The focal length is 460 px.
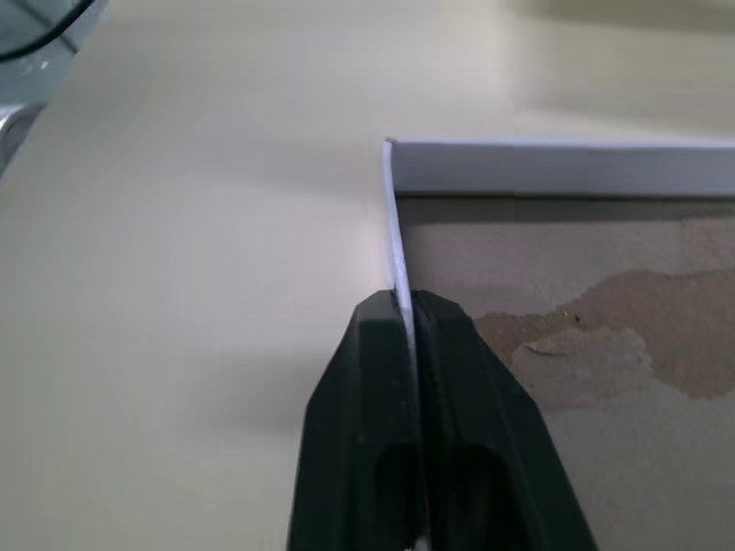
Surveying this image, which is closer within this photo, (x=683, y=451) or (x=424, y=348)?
(x=424, y=348)

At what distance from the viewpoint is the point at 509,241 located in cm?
12.2

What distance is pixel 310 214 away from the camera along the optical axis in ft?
0.44

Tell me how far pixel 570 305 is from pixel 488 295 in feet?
0.07

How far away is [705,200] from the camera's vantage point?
0.14 metres

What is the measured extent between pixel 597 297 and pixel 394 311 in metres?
0.07

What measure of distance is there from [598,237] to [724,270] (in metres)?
0.04

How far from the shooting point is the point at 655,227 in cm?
12.9

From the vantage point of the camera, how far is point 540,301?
0.12 m

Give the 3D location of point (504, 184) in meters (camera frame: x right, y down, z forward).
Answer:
(0.039, -0.025, 0.124)

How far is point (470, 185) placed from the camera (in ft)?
0.41

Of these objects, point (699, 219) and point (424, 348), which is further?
point (699, 219)

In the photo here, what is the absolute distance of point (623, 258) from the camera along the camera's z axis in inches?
4.83

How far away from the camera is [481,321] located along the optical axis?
11.2 cm

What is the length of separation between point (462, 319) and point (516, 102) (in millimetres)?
120

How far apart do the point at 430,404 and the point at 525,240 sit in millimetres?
71

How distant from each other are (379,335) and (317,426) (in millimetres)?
18

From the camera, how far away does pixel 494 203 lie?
126 mm

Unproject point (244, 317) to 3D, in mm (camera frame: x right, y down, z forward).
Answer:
(-30, 11, 117)

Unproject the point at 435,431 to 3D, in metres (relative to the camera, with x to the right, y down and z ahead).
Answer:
(0.011, 0.022, 0.065)
